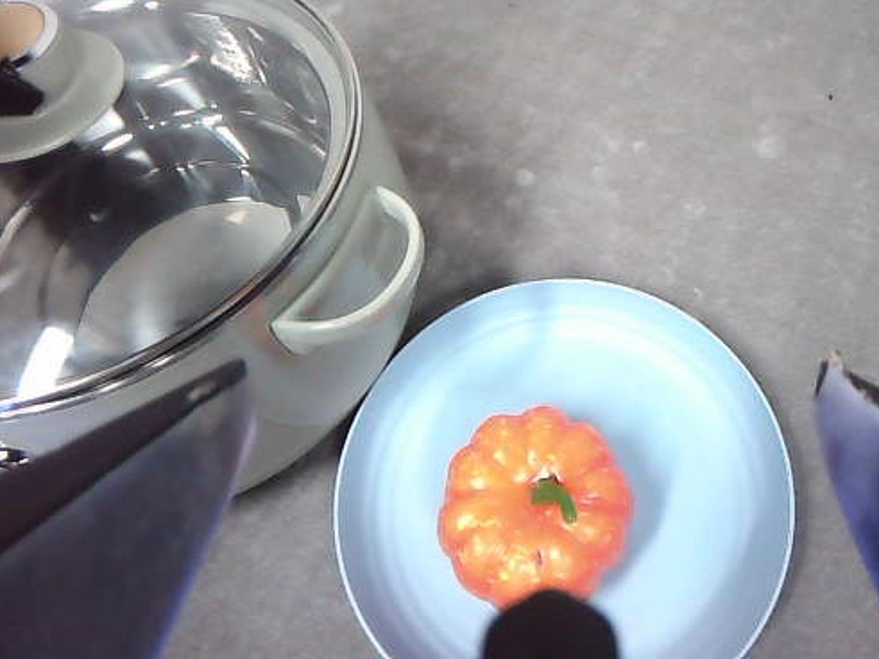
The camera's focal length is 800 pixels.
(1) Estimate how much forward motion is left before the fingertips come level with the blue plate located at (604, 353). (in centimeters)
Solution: Around 23.5 cm forward.
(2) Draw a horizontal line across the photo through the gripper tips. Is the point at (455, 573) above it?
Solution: No.
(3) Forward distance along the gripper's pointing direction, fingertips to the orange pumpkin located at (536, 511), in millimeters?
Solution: 136 mm from the fingertips.
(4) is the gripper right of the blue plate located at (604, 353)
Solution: No
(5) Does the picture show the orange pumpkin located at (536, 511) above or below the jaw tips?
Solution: The orange pumpkin located at (536, 511) appears below the jaw tips in the picture.
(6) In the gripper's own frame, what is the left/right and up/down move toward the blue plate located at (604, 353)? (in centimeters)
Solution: The gripper should go 3.4 cm right and 13.1 cm down.
